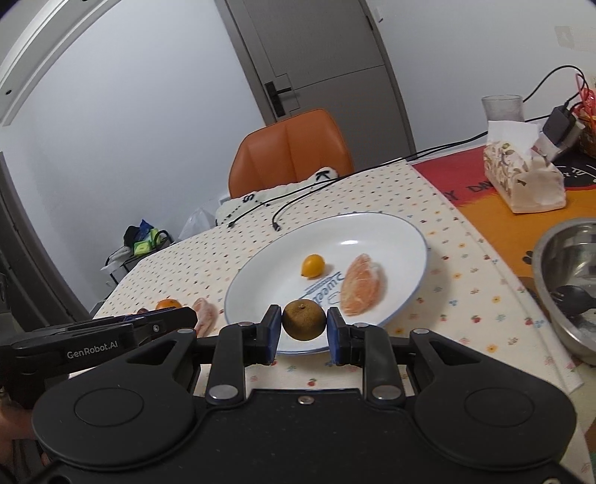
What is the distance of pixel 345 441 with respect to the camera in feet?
0.139

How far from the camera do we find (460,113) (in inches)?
37.93

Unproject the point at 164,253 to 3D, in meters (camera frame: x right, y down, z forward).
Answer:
(-0.352, 0.020, 0.628)

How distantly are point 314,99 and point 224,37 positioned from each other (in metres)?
0.742

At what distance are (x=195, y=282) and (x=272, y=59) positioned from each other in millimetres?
1572

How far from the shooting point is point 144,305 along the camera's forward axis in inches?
16.77

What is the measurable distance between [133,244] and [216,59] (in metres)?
1.445

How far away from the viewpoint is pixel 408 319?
0.723ft

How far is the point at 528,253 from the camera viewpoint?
0.219 meters

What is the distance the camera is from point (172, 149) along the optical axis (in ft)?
5.512

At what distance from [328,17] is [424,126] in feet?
3.017

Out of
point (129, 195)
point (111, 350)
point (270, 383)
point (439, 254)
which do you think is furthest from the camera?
point (129, 195)

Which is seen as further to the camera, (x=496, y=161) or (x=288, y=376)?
(x=496, y=161)

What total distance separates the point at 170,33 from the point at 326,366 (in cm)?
206.8

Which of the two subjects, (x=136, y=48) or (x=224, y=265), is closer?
(x=224, y=265)

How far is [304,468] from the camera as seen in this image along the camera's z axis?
0.036 m

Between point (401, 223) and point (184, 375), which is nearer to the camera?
point (184, 375)

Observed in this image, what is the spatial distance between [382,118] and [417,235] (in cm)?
164.7

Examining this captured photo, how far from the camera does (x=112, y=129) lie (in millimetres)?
1551

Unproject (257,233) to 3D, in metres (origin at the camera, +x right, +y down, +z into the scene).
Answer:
(-0.089, -0.021, 0.503)

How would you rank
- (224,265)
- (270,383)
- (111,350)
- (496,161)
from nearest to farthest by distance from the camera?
(111,350)
(270,383)
(496,161)
(224,265)

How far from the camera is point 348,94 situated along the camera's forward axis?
155.2 cm

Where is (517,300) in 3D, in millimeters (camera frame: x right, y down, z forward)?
(175, 45, 177)
